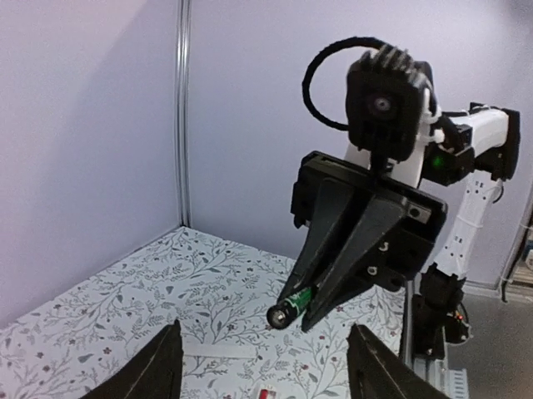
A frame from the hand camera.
Input: How far does the camera sit from the thin white strip @ (218, 351) (inches)? Digits only.
Output: 18
Input: What horizontal-and-vertical displacement aligns the gripper with the thin white strip @ (218, 351) (inches)? Digits only. Count right and down as positive.
Output: (-3, +14)
